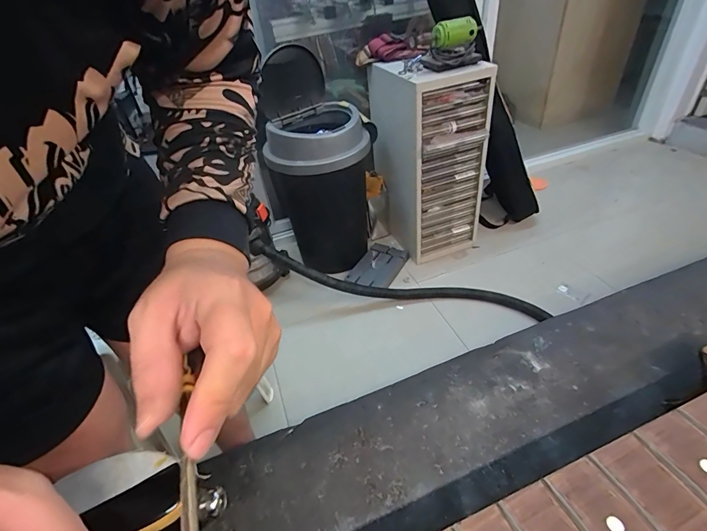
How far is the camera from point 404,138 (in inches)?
51.03

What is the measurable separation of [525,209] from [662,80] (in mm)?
1184

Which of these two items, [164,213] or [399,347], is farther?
[399,347]

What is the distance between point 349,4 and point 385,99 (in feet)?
1.64

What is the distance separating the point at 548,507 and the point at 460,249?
151.6 centimetres

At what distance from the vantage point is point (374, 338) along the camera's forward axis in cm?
138.4

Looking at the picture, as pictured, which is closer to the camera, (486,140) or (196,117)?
(196,117)

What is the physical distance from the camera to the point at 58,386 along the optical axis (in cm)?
44.2

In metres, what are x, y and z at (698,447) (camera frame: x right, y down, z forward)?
(0.156, 0.082, 0.170)

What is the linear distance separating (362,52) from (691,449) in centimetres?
149.1

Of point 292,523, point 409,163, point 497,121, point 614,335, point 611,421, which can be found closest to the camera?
point 292,523

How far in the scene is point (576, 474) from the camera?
6.55 inches

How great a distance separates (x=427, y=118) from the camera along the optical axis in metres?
1.21

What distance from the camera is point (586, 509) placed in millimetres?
156

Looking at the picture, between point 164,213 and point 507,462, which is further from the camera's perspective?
point 164,213

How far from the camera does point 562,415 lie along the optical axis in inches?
10.18

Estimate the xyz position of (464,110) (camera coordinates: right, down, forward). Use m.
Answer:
(0.362, -0.504, 1.220)

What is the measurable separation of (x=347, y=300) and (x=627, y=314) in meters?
1.08

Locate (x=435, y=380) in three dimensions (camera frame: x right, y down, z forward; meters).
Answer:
(0.063, 0.089, 0.291)

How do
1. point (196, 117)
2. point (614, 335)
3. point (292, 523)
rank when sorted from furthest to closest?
point (196, 117), point (614, 335), point (292, 523)

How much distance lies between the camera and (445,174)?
1.35m

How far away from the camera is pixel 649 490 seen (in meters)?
0.16

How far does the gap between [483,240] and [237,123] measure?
146.7 centimetres
